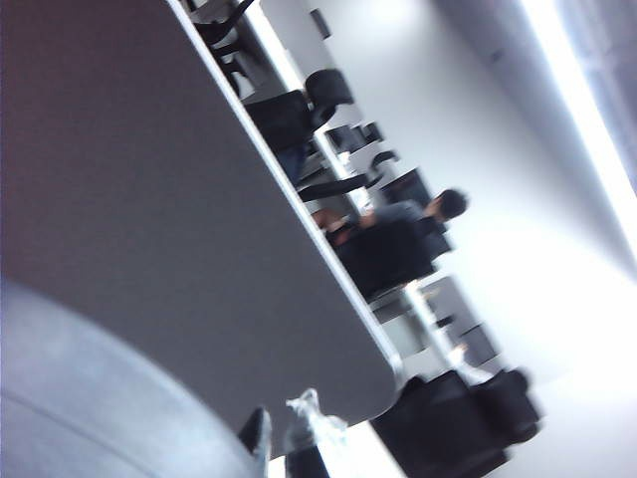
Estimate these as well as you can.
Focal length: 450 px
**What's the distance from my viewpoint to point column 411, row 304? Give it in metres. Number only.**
3.58

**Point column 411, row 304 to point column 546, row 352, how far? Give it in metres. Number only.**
1.56

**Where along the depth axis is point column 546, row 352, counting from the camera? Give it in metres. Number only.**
4.17

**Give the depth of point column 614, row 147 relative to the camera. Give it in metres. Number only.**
3.81

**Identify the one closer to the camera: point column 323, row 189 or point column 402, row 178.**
point column 323, row 189

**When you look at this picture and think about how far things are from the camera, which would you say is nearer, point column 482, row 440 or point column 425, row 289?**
point column 482, row 440

